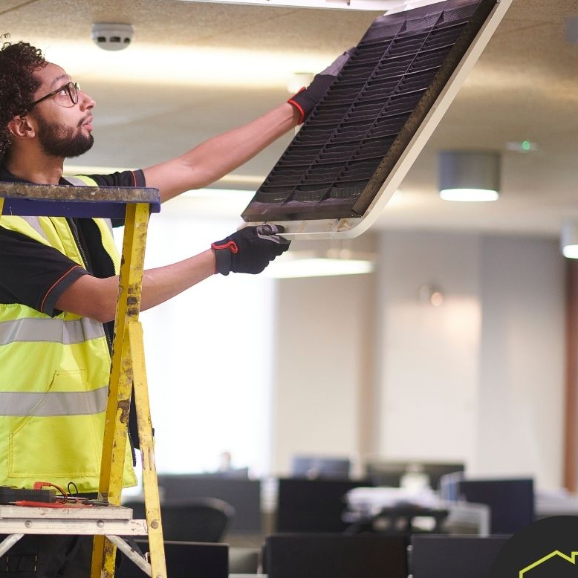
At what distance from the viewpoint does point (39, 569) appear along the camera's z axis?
496 cm

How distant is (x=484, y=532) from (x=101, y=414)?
829 centimetres

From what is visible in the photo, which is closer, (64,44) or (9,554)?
(9,554)

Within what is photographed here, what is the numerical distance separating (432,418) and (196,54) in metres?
11.8

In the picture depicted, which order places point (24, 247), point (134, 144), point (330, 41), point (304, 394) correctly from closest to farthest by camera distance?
point (24, 247), point (330, 41), point (134, 144), point (304, 394)

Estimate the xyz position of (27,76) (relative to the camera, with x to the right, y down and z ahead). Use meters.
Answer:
(-0.56, -0.46, 5.13)

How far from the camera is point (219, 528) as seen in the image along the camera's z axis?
1117 cm

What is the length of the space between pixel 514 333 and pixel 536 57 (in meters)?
12.8

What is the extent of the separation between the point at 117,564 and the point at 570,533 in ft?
8.62

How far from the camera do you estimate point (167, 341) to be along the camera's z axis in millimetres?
19241

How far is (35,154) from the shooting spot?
517 cm

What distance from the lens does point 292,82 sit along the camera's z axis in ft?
31.1

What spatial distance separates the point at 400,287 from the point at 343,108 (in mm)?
14488

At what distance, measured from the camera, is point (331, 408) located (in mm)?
20580

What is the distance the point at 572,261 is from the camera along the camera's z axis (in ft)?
71.4

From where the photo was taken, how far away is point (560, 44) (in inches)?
320

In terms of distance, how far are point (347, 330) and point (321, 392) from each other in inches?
23.6

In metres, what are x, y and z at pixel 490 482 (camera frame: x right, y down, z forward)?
(1.23, 1.18, 14.61)

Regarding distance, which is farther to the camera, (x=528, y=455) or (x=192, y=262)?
(x=528, y=455)

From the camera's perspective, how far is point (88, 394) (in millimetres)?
4909

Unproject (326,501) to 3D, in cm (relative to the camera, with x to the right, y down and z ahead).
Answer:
(23, 130, 1464)

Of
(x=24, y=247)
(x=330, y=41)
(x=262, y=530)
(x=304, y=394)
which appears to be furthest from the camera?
(x=304, y=394)

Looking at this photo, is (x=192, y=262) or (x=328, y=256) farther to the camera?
(x=328, y=256)
